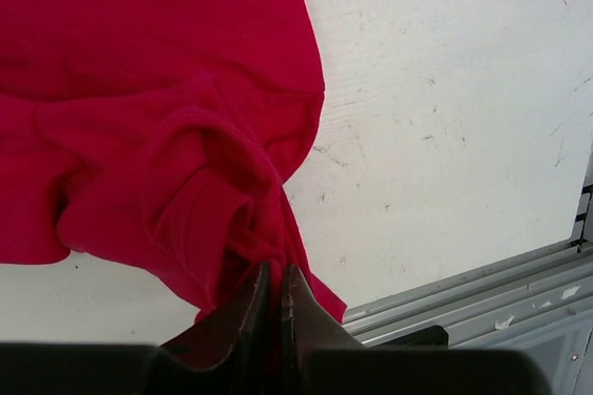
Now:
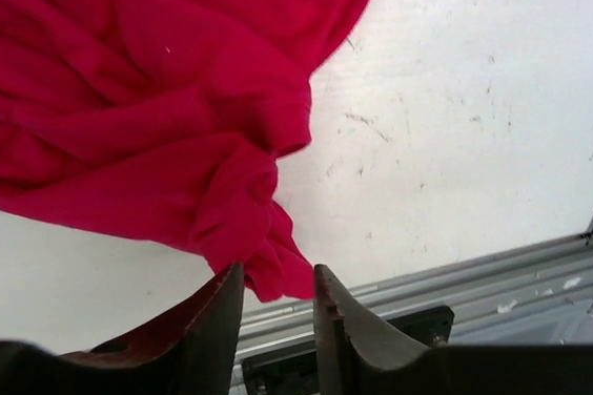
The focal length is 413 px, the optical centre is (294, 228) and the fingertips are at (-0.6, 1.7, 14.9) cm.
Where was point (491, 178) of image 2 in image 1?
[457, 193]
